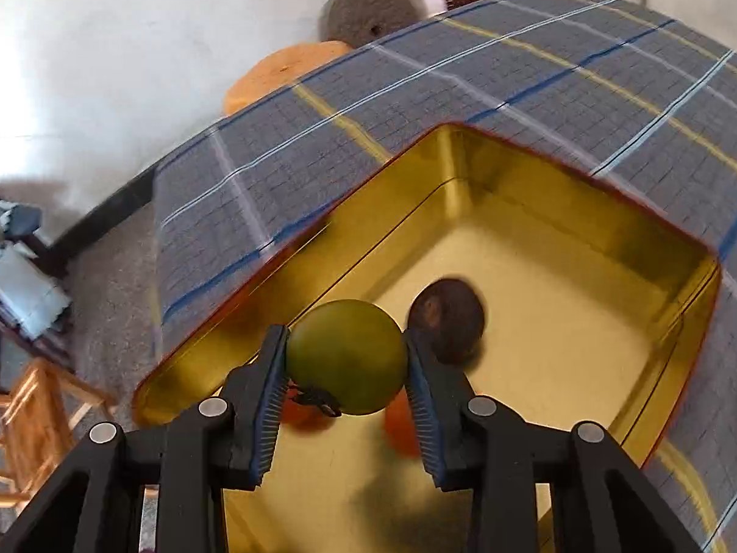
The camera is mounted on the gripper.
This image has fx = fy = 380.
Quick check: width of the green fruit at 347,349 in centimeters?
3.5
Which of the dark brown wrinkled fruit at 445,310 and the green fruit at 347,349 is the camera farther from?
dark brown wrinkled fruit
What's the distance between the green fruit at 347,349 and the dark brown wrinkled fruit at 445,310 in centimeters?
7.1
